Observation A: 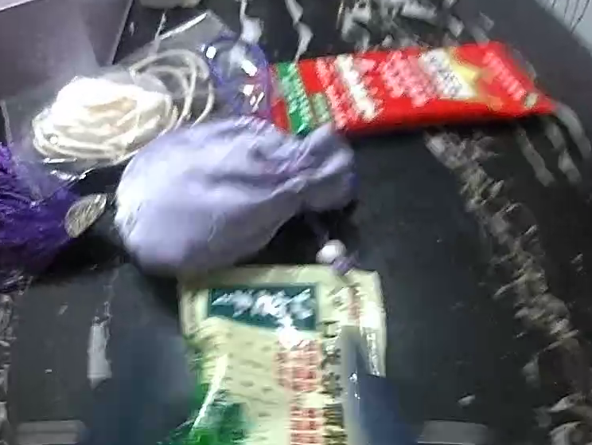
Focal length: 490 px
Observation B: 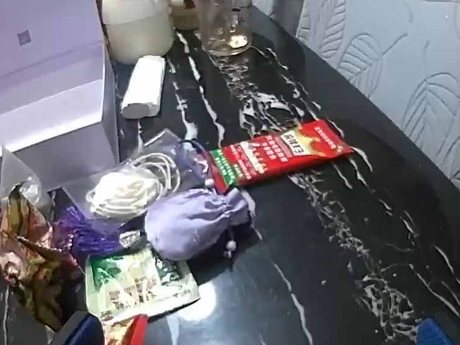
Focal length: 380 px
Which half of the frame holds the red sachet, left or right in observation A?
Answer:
right
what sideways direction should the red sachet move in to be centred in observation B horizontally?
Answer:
left
